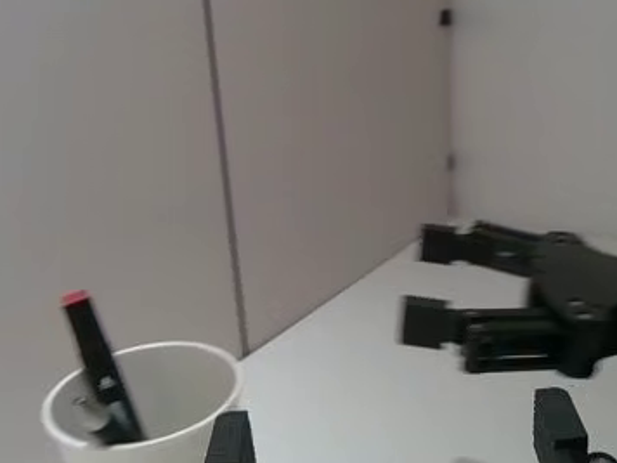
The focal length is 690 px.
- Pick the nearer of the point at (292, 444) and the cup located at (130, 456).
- the cup located at (130, 456)
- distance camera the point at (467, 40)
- 30.1 inches
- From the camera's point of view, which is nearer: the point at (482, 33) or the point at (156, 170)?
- the point at (156, 170)
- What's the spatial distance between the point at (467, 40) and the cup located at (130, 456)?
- 24.4 inches
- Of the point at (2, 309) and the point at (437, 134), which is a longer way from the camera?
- the point at (437, 134)
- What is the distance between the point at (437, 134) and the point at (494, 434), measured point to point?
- 16.9 inches
